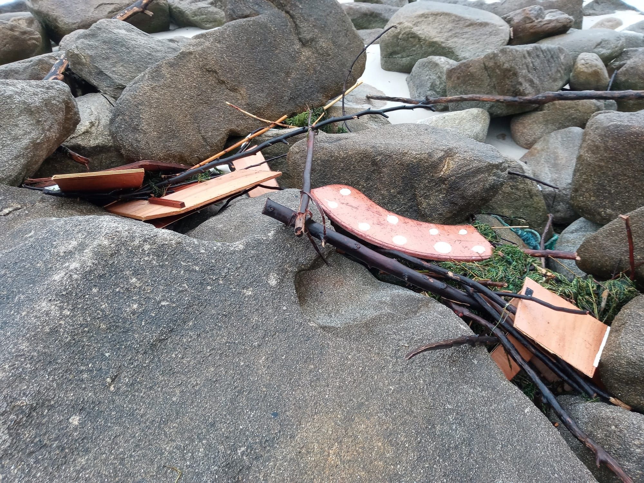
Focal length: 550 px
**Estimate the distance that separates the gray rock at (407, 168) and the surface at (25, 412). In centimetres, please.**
Roughly 137.2 centimetres

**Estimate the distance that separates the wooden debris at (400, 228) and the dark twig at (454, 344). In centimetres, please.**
Roughly 54.8 centimetres

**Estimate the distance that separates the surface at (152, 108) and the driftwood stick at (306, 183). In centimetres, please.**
Roughly 122.0 centimetres

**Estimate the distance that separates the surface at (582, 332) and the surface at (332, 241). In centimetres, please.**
Roughly 73.9 centimetres

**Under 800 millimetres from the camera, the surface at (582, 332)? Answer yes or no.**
No

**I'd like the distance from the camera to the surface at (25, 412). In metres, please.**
Roughly 1.113 metres

